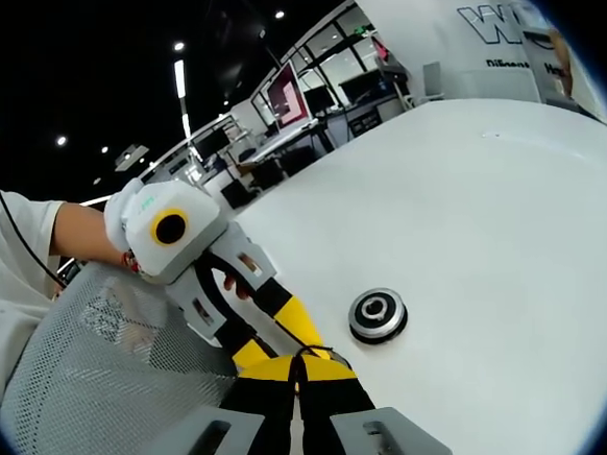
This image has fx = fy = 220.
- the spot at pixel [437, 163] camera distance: 0.315 m
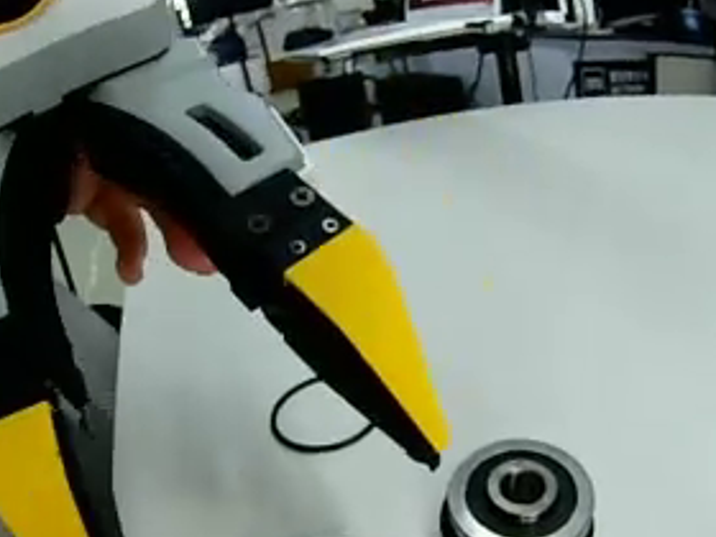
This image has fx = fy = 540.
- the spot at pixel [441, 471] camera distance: 0.166 m
